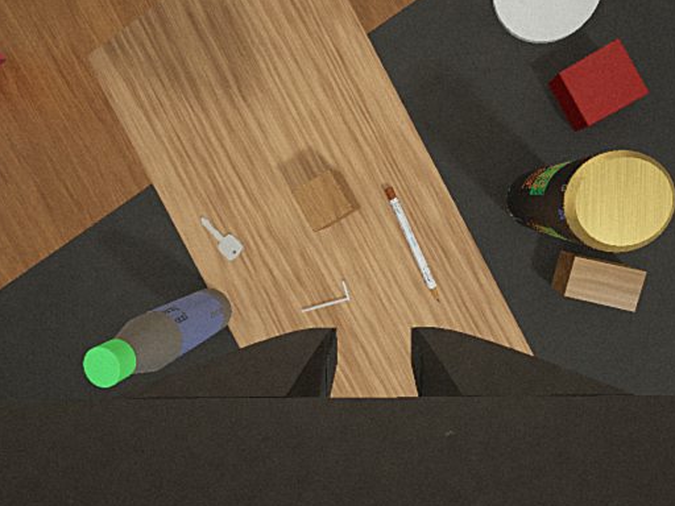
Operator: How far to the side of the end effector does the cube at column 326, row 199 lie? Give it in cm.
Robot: 4.1 centimeters to the left
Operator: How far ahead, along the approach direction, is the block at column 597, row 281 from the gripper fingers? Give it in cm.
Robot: 15.4 centimeters
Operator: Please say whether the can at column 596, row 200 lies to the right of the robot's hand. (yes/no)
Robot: Yes
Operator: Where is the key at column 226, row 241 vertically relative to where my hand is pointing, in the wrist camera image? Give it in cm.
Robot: 0.4 centimeters up
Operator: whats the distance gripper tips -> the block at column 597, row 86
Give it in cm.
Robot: 27.6 centimeters
